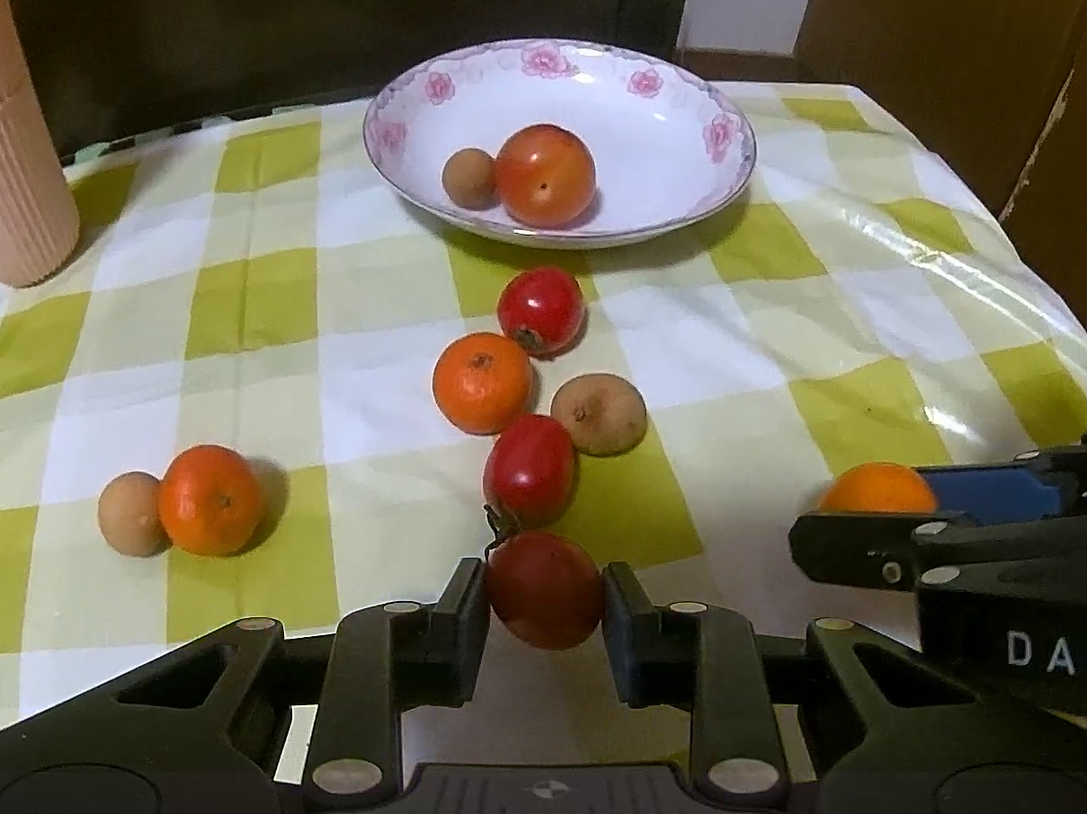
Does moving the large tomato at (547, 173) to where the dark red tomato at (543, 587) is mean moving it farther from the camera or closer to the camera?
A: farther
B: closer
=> B
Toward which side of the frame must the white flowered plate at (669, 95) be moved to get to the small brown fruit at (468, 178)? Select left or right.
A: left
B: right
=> A
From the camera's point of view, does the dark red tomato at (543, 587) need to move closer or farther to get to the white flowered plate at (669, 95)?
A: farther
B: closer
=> A
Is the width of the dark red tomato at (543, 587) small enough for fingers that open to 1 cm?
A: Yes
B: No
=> B
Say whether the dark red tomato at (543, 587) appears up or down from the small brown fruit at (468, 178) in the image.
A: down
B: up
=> A
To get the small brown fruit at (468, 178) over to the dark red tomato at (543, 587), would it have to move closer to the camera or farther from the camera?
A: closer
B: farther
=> A
